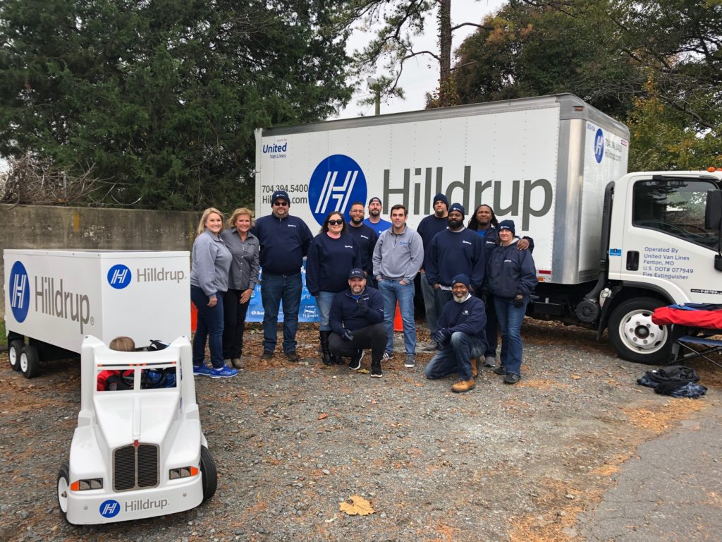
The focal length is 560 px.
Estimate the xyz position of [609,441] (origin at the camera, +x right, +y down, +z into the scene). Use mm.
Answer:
(2006, 1374, 4500)

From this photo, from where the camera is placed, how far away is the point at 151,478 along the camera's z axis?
10.1 ft

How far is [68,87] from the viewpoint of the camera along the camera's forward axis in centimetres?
1091

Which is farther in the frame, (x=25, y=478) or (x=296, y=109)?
(x=296, y=109)

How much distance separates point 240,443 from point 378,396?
159 centimetres

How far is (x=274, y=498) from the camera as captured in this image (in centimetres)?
349

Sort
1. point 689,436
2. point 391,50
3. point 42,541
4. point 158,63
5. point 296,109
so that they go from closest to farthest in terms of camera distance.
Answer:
point 42,541
point 689,436
point 158,63
point 296,109
point 391,50

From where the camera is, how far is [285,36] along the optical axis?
12.5 m

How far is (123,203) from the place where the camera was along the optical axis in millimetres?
11273

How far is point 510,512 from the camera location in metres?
3.35

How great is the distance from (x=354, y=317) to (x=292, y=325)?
0.87m

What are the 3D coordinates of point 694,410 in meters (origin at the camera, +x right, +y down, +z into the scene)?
(3.17, 1.32, 5.29)

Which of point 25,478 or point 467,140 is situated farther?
point 467,140

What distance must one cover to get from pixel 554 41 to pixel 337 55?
28.7 feet

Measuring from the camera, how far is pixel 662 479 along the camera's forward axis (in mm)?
3775

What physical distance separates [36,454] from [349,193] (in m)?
5.77

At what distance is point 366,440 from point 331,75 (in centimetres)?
1093

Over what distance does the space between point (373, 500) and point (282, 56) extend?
37.8 ft

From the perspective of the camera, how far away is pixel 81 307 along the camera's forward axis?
188 inches

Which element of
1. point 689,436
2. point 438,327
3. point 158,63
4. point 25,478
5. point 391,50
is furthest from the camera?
point 391,50

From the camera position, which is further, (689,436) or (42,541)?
(689,436)

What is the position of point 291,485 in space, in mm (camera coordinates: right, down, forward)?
(-457, 1409, 3670)

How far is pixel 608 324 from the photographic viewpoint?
708 centimetres
